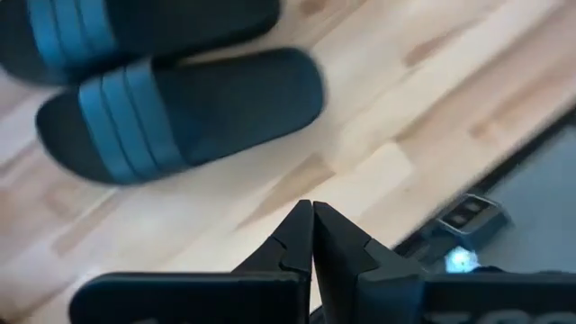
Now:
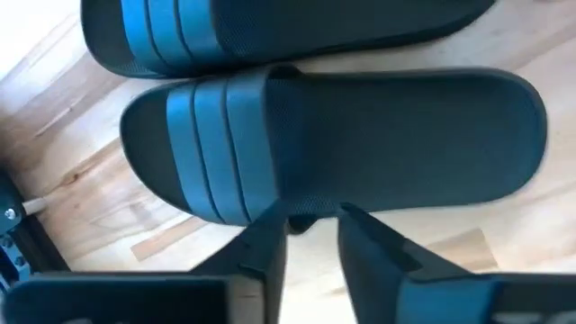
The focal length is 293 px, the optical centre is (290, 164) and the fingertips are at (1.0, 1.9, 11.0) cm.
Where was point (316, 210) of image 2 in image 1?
[205, 155]
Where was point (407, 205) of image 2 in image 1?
[259, 140]
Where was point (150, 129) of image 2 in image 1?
[65, 122]
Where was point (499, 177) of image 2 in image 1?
[306, 108]
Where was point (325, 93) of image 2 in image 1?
[194, 74]
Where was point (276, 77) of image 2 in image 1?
[160, 66]
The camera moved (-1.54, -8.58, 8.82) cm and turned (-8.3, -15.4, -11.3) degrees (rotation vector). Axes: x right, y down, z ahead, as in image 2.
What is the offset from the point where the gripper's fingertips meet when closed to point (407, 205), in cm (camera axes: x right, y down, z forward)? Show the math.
Same point in image 1: (259, 140)
Lens distortion: small
With the camera's turn undone = (259, 140) rotated by (8.3, 15.4, 11.3) degrees = (348, 98)
Disparity in y = 98 − 205 = -107 px
Pixels from centre = 98 − 164 = -66 px
Depth = (focal length × move down − pixels from centre × move ahead) ÷ disparity = (293 × (-8.58) − (-66) × 8.82) ÷ (-107) = (-2513.94 − (-582.12)) ÷ (-107) = -1931.82 ÷ (-107) = 18.1 cm
Right of the camera = (x − centre x) × depth ÷ focal length = (407 − 290) × 18.1 ÷ 293 = 7.2 cm
Down from the camera = (y − centre y) × depth ÷ focal length = (205 − 164) × 18.1 ÷ 293 = 2.5 cm
Offset = (right, down, depth) − fingertips = (7.2, 2.5, 18.1) − (1.0, 1.9, 11.0) = (6.2, 0.6, 7.1) cm
Between the fingers? no
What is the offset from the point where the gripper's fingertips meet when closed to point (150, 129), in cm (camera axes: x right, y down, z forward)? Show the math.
Same point in image 1: (65, 122)
Lens distortion: small
With the camera's turn undone = (65, 122) rotated by (8.3, 15.4, 11.3) degrees = (179, 55)
Disparity in y = 55 − 129 = -74 px
Pixels from centre = 55 − 164 = -109 px
Depth = (focal length × move down − pixels from centre × move ahead) ÷ disparity = (293 × (-8.58) − (-109) × 8.82) ÷ (-74) = (-2513.94 − (-961.38)) ÷ (-74) = -1552.56 ÷ (-74) = 21.0 cm
Right of the camera = (x − centre x) × depth ÷ focal length = (150 − 290) × 21.0 ÷ 293 = -10.0 cm
Down from the camera = (y − centre y) × depth ÷ focal length = (129 − 164) × 21.0 ÷ 293 = -2.5 cm
Offset = (right, down, depth) − fingertips = (-10.0, -2.5, 21.0) − (1.0, 1.9, 11.0) = (-11.0, -4.4, 10.0) cm
Between the fingers? no
